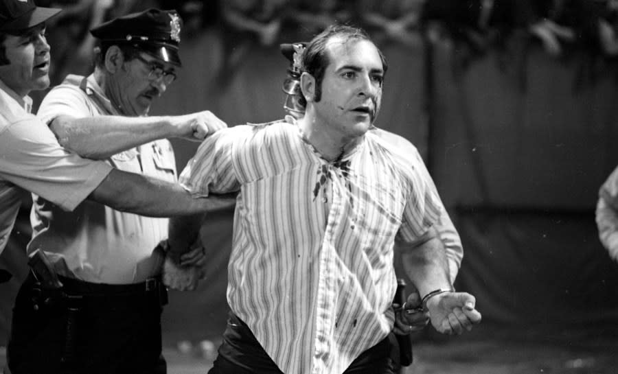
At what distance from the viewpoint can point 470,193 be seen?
10.9 meters

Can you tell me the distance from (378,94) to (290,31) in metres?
5.64

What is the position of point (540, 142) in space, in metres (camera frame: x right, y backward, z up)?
(1.49, -10.80, 0.29)

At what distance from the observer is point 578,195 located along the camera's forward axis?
10914 mm

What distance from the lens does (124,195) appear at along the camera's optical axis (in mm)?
5129

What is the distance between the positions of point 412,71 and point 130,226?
5090 mm

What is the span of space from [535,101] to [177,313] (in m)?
2.69

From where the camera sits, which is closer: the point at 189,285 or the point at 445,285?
the point at 445,285

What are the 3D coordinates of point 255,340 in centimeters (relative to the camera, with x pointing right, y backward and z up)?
(-14, -457, -42)

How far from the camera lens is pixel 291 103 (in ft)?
19.0

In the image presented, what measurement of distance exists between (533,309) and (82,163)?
20.3 feet

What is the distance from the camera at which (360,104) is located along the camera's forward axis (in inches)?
179

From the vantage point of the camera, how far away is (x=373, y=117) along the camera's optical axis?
472 centimetres

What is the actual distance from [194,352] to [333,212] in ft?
18.8

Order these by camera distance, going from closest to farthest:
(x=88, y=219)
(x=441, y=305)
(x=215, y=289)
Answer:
(x=441, y=305), (x=88, y=219), (x=215, y=289)

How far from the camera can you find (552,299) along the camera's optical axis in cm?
1084

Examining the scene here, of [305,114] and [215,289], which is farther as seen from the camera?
[215,289]

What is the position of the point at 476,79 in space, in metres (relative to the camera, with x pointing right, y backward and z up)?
(1.08, -10.86, 0.69)

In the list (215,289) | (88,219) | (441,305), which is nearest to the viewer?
(441,305)

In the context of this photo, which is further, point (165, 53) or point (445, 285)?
point (165, 53)

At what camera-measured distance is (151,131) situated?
5.08 meters

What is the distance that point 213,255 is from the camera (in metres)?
10.3

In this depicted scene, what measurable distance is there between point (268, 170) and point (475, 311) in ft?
2.29
